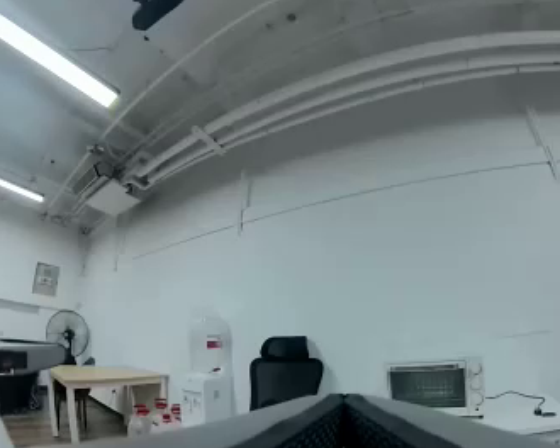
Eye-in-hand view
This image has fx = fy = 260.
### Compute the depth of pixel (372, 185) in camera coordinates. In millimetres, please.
1684 millimetres

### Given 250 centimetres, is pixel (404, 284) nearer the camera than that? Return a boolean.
True

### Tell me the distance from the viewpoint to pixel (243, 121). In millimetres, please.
2076 millimetres

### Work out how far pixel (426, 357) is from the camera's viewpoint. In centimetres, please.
109.7 centimetres

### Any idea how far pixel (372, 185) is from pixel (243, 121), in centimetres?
113.9 centimetres

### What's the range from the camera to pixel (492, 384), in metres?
0.832 metres

